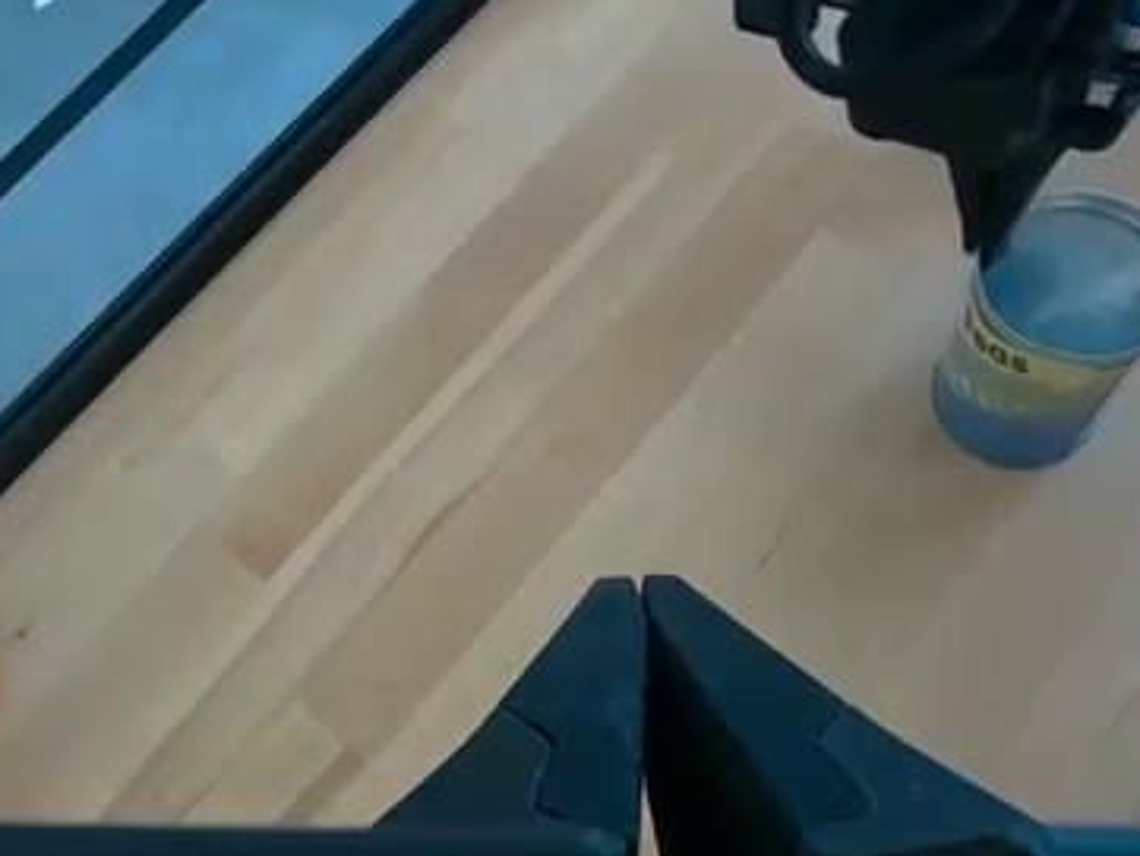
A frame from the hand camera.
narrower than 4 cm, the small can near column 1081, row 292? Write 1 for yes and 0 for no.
0
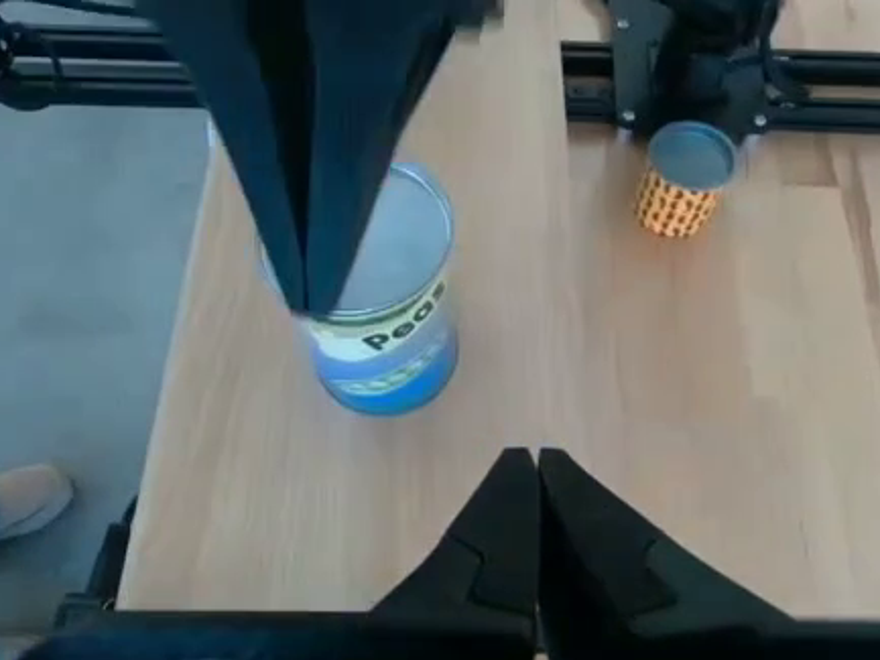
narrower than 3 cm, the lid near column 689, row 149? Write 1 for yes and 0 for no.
0
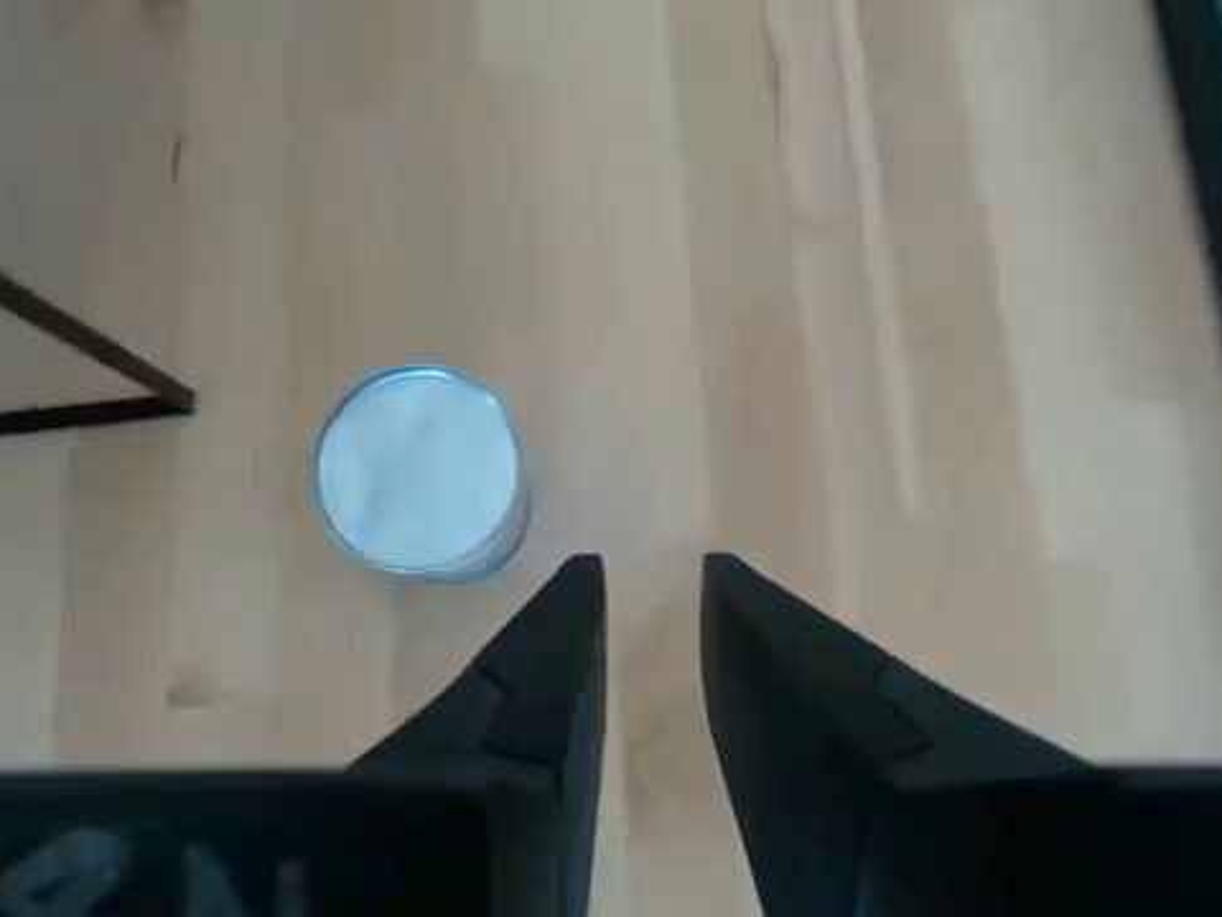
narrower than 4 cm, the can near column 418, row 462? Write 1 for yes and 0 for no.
0
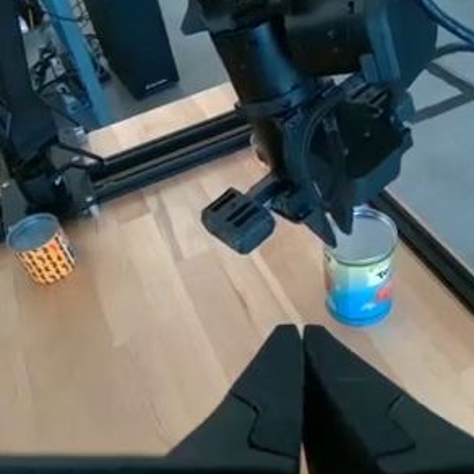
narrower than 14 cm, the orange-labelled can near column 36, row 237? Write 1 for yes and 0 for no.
1
